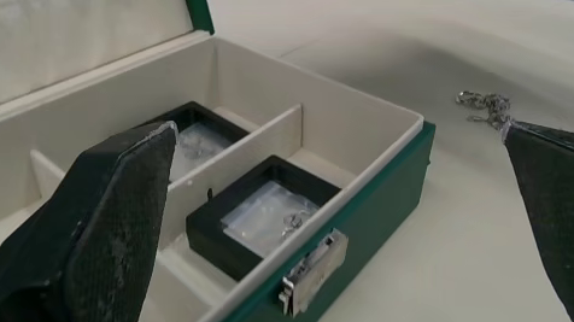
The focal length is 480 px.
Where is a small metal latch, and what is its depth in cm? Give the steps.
Position in the image: (304, 281)
Edge pixels: (283, 308), (341, 233)
Size in the image = √((341 − 283)² + (308 − 233)²) = 95 px
Actual size ≈ 3.4 cm
Distance from the camera = focal length × actual size ÷ size in the image = 480 × 3.4 ÷ 95 = 17.2 cm
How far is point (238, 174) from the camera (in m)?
0.27
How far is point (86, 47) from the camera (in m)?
0.28
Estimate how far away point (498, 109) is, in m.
0.38
